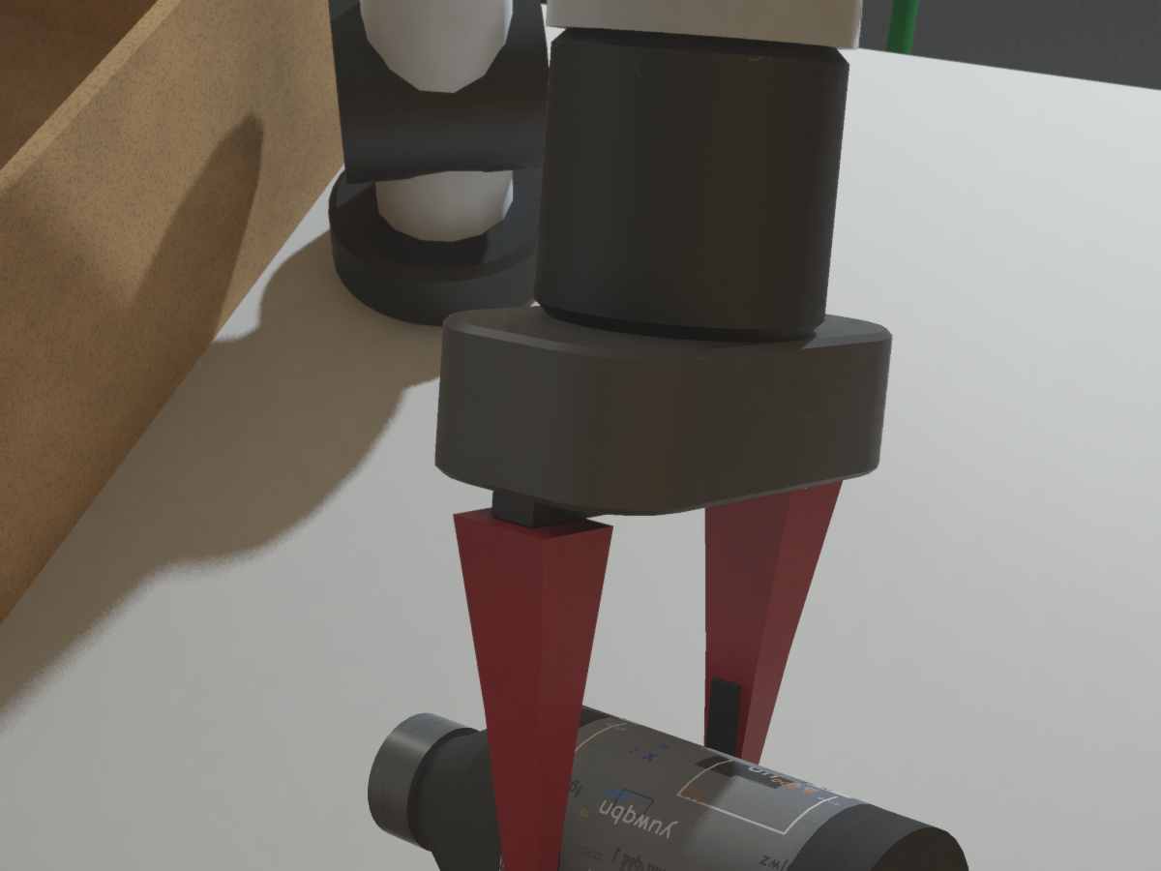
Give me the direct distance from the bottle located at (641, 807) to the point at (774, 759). 34.7 cm
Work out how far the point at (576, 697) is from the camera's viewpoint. 38.8 cm
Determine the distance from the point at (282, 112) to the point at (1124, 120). 42.7 cm
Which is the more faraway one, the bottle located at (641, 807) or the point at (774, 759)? The point at (774, 759)
